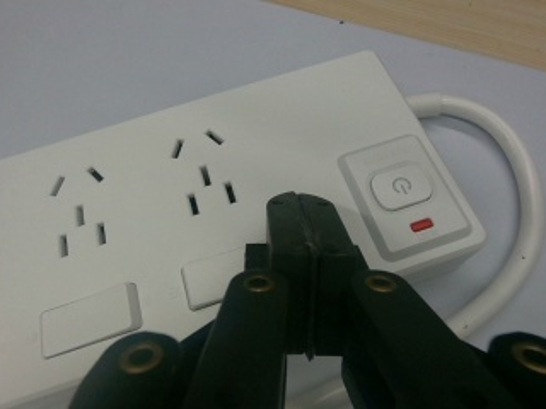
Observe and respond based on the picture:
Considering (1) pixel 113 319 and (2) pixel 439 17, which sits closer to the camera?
(1) pixel 113 319

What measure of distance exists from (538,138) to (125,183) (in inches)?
6.36

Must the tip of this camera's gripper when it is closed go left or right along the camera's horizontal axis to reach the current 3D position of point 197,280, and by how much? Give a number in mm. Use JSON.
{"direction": "left", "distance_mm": 29}

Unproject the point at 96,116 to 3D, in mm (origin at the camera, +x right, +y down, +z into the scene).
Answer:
(-84, -42, 173)

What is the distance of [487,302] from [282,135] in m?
0.087

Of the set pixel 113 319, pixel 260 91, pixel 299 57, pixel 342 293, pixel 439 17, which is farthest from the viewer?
pixel 439 17

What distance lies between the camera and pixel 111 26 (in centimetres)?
19.9

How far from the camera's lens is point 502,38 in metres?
0.206

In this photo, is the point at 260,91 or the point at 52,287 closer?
the point at 52,287

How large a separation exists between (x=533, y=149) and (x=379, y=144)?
0.236ft

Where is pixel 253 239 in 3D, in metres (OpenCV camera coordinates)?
(-0.006, 0.011, 0.115)

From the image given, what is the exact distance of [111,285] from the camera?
0.366 ft

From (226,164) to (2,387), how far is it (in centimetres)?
9.2

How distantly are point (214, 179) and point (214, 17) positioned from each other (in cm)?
11.7

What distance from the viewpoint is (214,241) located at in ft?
0.381

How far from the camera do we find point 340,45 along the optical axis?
7.15 inches

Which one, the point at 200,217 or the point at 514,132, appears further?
the point at 514,132

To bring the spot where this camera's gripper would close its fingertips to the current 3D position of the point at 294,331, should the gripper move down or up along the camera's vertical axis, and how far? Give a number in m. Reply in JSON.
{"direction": "down", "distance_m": 0.020}

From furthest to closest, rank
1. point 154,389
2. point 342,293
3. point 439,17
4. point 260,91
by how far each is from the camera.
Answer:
point 439,17 → point 260,91 → point 342,293 → point 154,389

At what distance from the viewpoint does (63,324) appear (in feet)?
0.352

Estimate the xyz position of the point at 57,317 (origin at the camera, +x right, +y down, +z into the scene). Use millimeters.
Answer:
(-64, 34, 108)

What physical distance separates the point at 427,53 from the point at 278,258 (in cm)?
14.6

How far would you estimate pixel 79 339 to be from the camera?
105 millimetres

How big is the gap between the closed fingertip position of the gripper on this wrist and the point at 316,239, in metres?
0.032

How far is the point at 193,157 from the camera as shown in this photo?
0.130 metres

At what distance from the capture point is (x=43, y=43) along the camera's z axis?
0.197 m

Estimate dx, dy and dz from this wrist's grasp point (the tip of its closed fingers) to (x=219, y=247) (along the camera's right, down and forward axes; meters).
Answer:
(-0.023, 0.007, 0.002)
